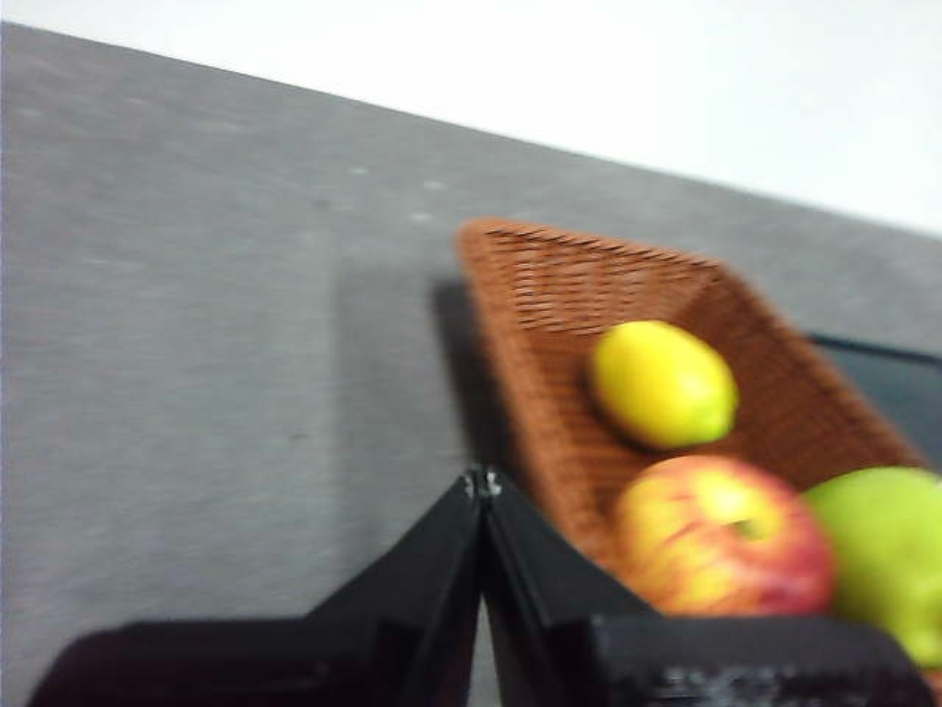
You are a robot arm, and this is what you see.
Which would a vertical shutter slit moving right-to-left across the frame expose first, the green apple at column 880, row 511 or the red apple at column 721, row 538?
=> the green apple
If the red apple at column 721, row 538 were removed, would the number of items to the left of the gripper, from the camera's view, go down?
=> no
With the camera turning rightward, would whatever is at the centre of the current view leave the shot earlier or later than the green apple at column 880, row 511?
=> earlier
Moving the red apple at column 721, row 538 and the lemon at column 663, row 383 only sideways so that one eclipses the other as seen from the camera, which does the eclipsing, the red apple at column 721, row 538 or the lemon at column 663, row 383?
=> the red apple
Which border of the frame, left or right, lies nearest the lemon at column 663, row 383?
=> right
